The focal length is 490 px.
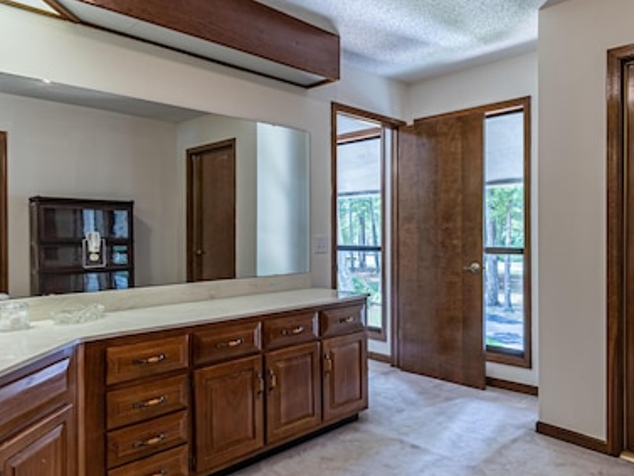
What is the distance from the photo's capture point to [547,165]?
2788mm

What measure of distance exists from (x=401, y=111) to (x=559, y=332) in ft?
7.55

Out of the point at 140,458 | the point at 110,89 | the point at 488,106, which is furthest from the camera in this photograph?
the point at 488,106

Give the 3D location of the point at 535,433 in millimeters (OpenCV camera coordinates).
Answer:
(1303, 1154, 2857)

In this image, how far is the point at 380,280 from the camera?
4.64 metres

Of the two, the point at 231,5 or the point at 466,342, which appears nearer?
the point at 231,5

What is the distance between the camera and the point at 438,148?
157 inches

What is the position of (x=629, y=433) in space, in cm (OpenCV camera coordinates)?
(169, 105, 255)

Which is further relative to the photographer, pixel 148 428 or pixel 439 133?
pixel 439 133

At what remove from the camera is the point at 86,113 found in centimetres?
249

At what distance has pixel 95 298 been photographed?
2527mm

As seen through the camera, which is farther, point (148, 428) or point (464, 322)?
point (464, 322)

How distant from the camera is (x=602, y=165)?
2558 millimetres

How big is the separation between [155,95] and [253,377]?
157 cm

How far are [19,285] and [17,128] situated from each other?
0.70 metres

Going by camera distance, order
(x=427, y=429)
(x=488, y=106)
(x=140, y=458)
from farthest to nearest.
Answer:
(x=488, y=106) → (x=427, y=429) → (x=140, y=458)

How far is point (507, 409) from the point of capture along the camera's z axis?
328cm

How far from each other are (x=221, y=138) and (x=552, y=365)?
237 cm

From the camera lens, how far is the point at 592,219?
2.60 metres

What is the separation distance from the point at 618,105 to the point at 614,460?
1.88m

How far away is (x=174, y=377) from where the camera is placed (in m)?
2.23

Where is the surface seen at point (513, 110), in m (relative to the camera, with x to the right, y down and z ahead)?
(1.51, -0.98, 3.62)

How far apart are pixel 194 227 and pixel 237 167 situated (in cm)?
46
